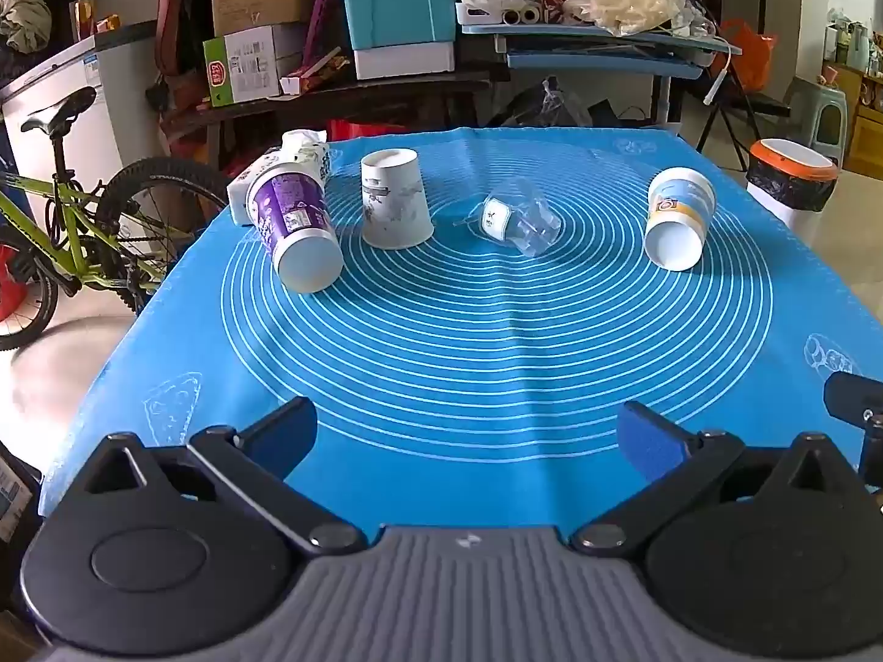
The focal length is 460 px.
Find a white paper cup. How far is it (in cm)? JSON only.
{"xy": [395, 206], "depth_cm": 38.0}
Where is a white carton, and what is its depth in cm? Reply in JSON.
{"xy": [286, 163], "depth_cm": 38.8}
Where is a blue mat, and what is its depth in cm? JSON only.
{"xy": [469, 334], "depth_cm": 30.3}
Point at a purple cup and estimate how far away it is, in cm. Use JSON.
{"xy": [295, 227], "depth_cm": 32.5}
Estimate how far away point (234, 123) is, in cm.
116.9
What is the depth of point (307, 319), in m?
0.322
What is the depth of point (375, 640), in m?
0.042
